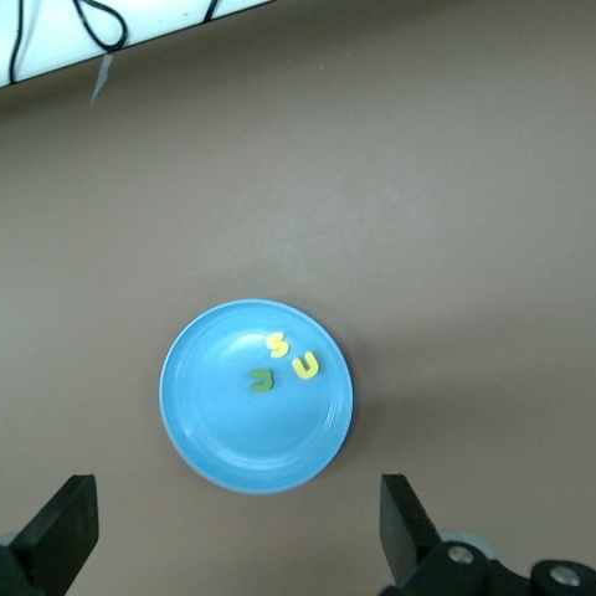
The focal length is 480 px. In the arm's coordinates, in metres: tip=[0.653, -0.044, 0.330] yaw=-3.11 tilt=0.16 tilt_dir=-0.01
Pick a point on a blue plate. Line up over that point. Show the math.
Blue plate: pixel (257, 384)
Going straight down, the gripper lands at: (313, 338)
Offset right in the image ≈ -0.058 m
Offset up in the image ≈ -0.049 m
Image right, in the arm's axes = (cos(yaw), sin(yaw)) = (cos(-3.11), sin(-3.11)) = (-1.000, -0.032)
Image up, in the arm's axes = (-sin(yaw), cos(yaw)) = (0.032, -1.000)
Move = offset right · image right + offset up · image up = -0.058 · (-1.000, -0.032) + (-0.049) · (0.032, -1.000) = (0.056, 0.051) m
New position = tip + move = (0.653, -0.044) + (0.056, 0.051) = (0.709, 0.007) m
Distance to move = √(0.056² + 0.051²) = 0.076 m
Already lined up (within 0.02 m)? 0.076 ≥ 0.02, so no
